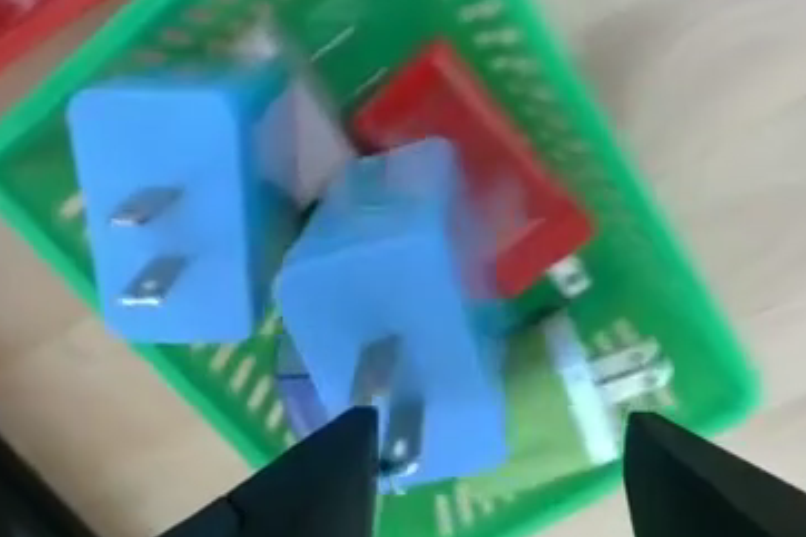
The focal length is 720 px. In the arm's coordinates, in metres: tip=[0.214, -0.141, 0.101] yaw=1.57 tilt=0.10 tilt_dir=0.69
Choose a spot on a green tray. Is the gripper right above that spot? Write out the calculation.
Green tray: pixel (671, 288)
Where the gripper would land: (480, 369)
Offset right in the image ≈ 0.050 m
Offset up in the image ≈ -0.002 m
Image right, in the arm's axes = (cos(yaw), sin(yaw)) = (cos(1.57), sin(1.57)) = (0.001, 1.000)
Image up, in the arm's axes = (-sin(yaw), cos(yaw)) = (-1.000, 0.001)
Move = offset right · image right + offset up · image up = 0.050 · (0.001, 1.000) + (-0.002) · (-1.000, 0.001) = (0.002, 0.050) m
Goal = tip + move = (0.214, -0.141) + (0.002, 0.050) = (0.216, -0.091) m
Distance to move = √(0.002² + 0.050²) = 0.050 m
Lined up (within 0.02 m)? 0.050 ≥ 0.02, so no
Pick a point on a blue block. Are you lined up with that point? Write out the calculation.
Blue block: pixel (390, 308)
Where the gripper would land: (480, 369)
Offset right in the image ≈ -0.015 m
Offset up in the image ≈ 0.011 m
Image right, in the arm's axes = (cos(yaw), sin(yaw)) = (cos(1.57), sin(1.57)) = (0.001, 1.000)
Image up, in the arm's axes = (-sin(yaw), cos(yaw)) = (-1.000, 0.001)
Move = offset right · image right + offset up · image up = -0.015 · (0.001, 1.000) + 0.011 · (-1.000, 0.001) = (-0.011, -0.015) m
Goal = tip + move = (0.214, -0.141) + (-0.011, -0.015) = (0.203, -0.156) m
Distance to move = √((-0.011)² + (-0.015)²) = 0.019 m
Lined up (within 0.02 m)? 0.019 < 0.02, so yes
